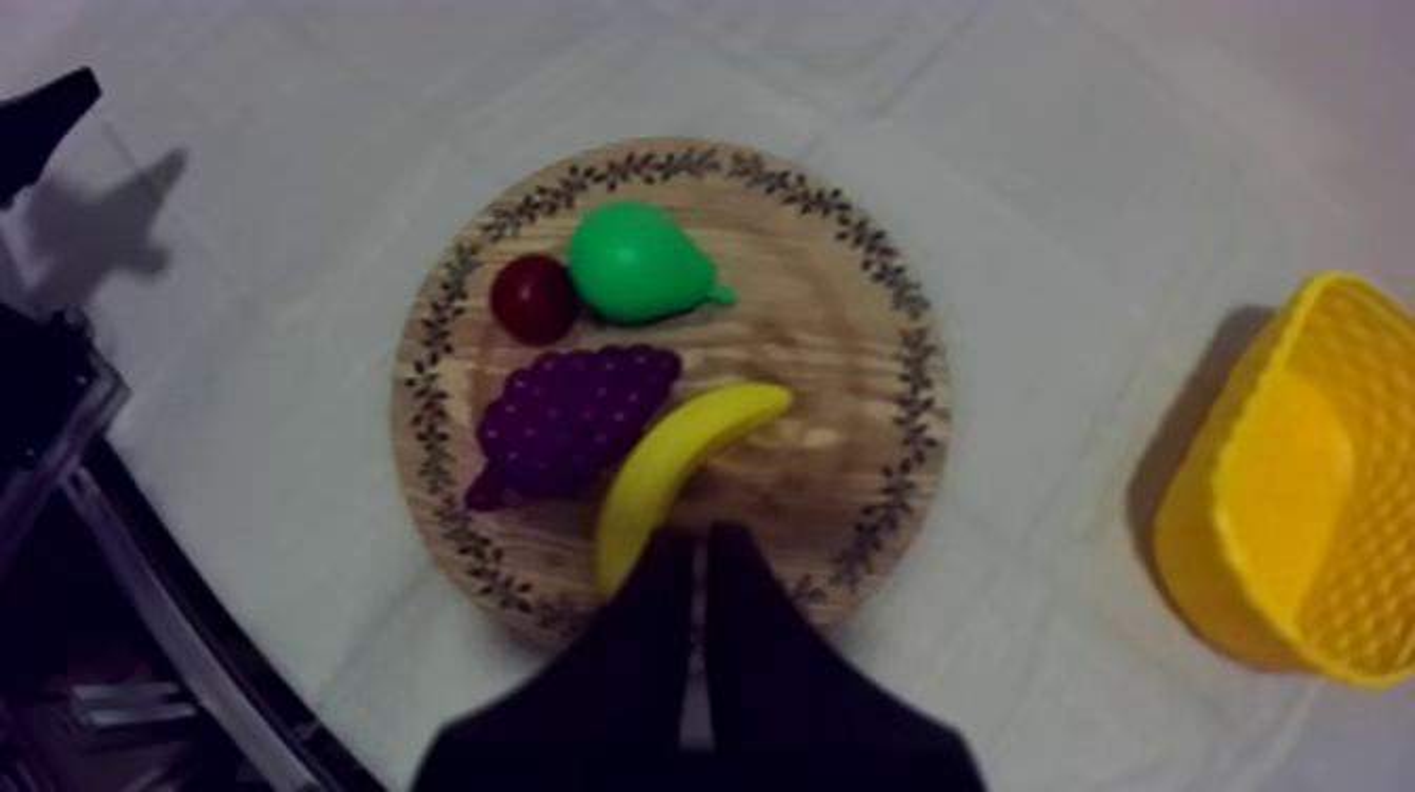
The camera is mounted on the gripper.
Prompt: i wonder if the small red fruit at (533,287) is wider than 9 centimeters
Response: no

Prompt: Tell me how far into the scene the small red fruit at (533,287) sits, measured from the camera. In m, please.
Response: approximately 0.421 meters

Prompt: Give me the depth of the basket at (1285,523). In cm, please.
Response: approximately 43.1 centimeters

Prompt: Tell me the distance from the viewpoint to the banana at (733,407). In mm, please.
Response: approximately 411 millimeters

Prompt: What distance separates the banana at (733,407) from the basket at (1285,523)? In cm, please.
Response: approximately 36.1 centimeters

